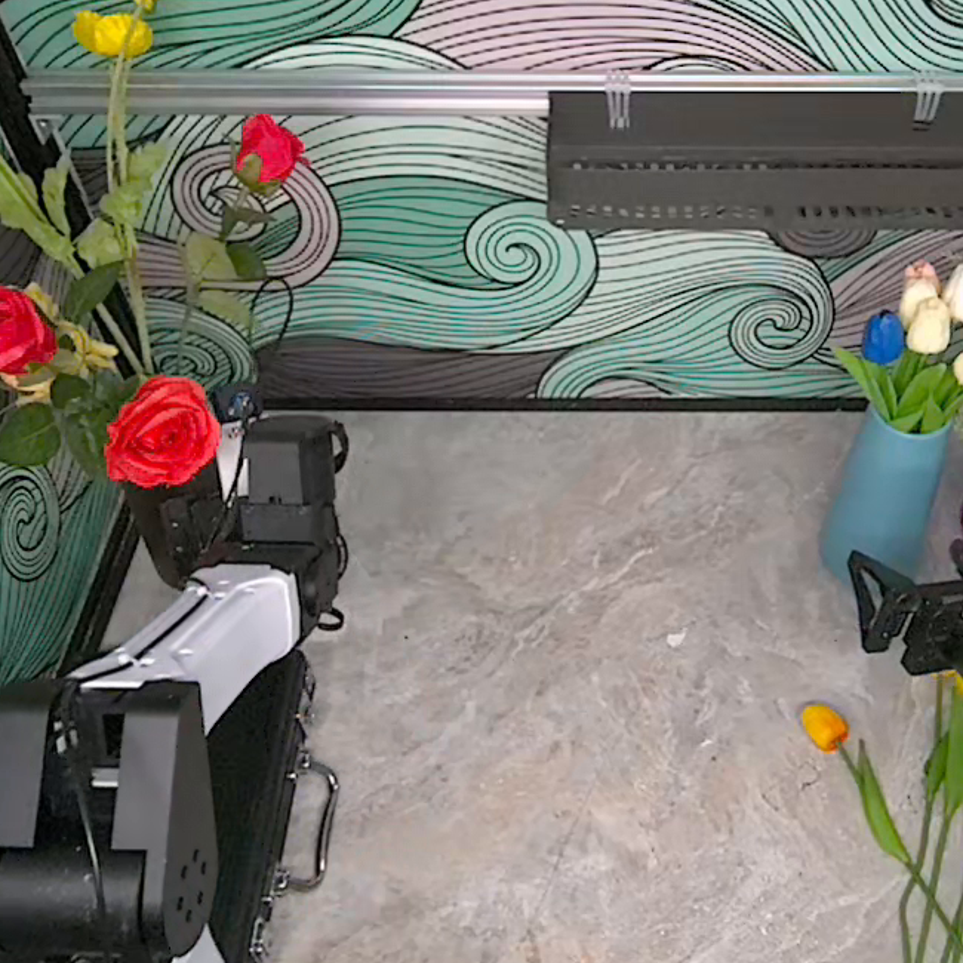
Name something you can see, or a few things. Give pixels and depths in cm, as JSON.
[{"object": "orange tulip stem", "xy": [824, 728], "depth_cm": 95.1}, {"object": "yellow tulip single stem", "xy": [954, 756], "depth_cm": 94.2}, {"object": "colourful tulip bunch", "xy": [940, 341], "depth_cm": 86.0}]
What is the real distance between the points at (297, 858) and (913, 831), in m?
0.519
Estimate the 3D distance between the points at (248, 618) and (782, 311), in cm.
74.8
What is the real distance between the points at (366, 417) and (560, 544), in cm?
29.8
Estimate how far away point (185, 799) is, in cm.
49.5
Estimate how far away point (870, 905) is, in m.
0.873
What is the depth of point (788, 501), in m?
1.154
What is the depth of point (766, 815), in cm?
92.5
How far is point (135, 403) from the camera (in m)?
0.741
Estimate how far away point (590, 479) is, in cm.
118.1
